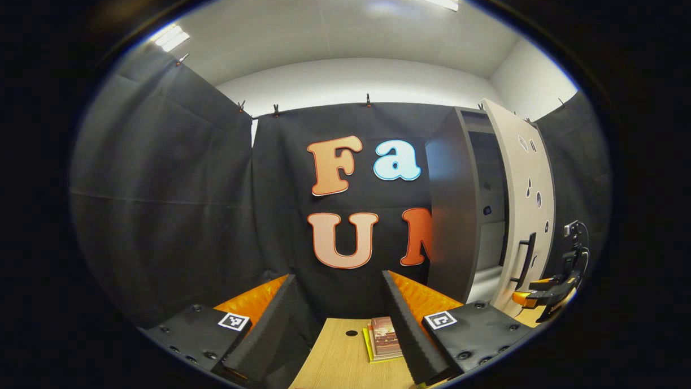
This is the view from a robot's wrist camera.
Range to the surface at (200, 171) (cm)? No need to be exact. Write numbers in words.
fifty centimetres

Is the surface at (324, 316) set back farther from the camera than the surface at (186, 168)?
yes

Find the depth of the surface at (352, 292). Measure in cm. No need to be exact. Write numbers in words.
seventy-eight centimetres

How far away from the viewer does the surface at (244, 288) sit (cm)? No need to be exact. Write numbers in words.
sixty-one centimetres

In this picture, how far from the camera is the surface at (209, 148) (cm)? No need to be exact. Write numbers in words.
fifty-five centimetres

